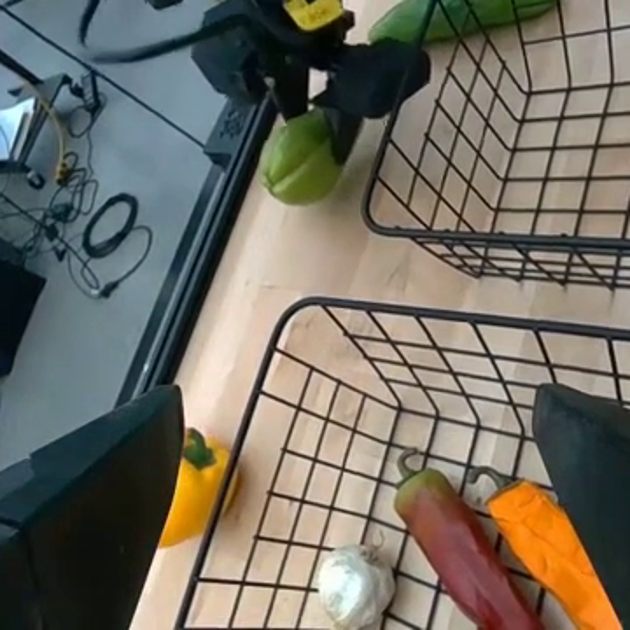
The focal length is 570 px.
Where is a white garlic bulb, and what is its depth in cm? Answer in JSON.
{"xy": [352, 587], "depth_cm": 32.5}
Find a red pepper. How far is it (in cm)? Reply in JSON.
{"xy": [468, 543], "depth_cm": 30.7}
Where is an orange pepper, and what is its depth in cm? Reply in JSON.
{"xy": [550, 546], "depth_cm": 28.5}
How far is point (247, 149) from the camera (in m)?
0.576
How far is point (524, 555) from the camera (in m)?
0.290
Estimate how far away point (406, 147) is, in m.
0.478
